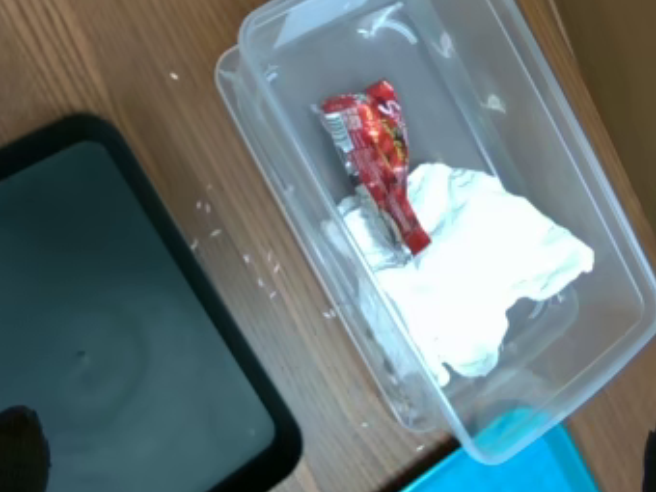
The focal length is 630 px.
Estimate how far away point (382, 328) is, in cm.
46.8
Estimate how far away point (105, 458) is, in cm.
40.9
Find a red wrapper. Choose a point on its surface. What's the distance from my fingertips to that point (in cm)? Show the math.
Where the fingertips would meet: at (343, 444), depth ≈ 9.5 cm
Red wrapper: at (361, 116), depth ≈ 46.5 cm
Forward = object depth - fingertip depth = 46.5 - 9.5 = 37.0 cm
Right of the fingertips ≈ 0.9 cm
Down from the fingertips ≈ -11.2 cm
Total distance = √(forward² + right² + down²) = √(37.0² + 0.9² + (-11.2)²) = 38.7 cm
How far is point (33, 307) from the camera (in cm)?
40.2
